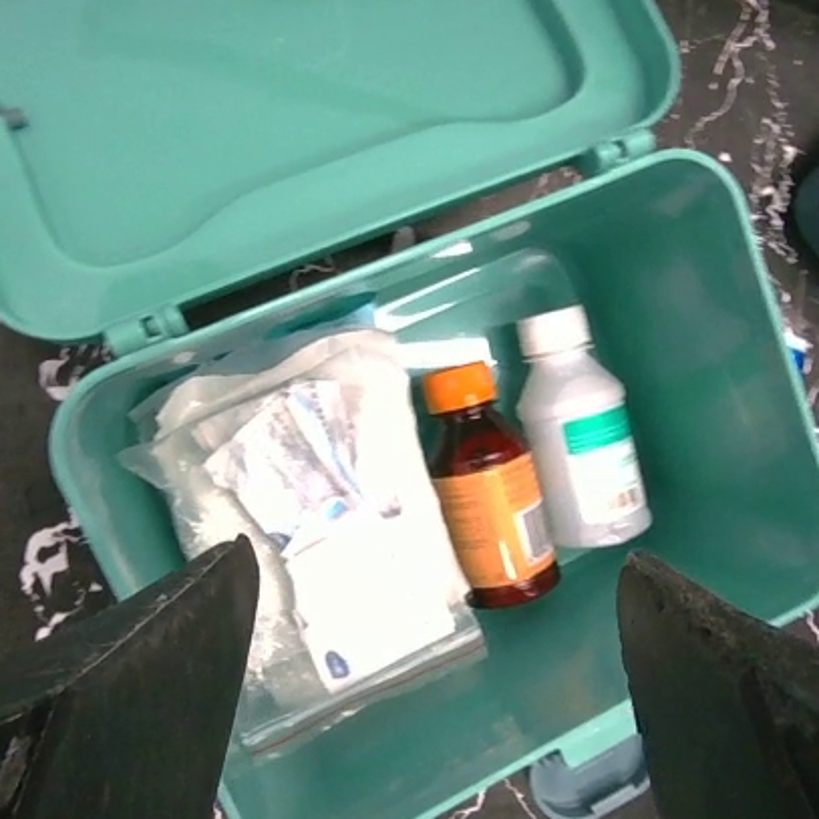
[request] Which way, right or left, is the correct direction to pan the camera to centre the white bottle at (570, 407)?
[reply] right
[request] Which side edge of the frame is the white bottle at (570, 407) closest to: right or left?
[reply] right
